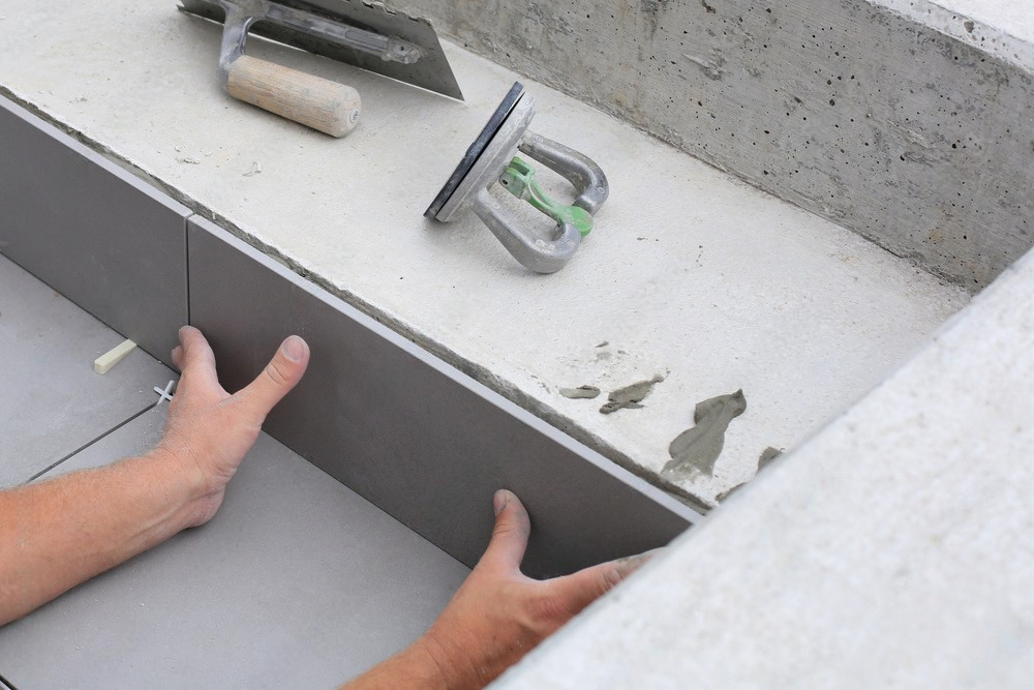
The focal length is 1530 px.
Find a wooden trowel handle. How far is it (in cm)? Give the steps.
Location: (295, 95)
Opposite edges: (230, 72), (358, 117)
Apparent span = sqrt((358 - 230)^2 + (117 - 72)^2) = 136 px
Real span ≈ 12.2 cm
Distance = focal length * real span / apparent span = 1530 * 12.2 / 136 = 137.2 cm
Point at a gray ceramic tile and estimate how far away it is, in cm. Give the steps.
Location: (416, 421)
Opposite edges: (192, 285), (643, 549)
Apparent span = sqrt((643 - 192)^2 + (549 - 285)^2) = 523 px
Real span ≈ 41.4 cm
Distance = focal length * real span / apparent span = 1530 * 41.4 / 523 = 121.1 cm
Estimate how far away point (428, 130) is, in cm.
142.0
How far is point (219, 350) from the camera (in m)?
1.335
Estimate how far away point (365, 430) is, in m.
1.248
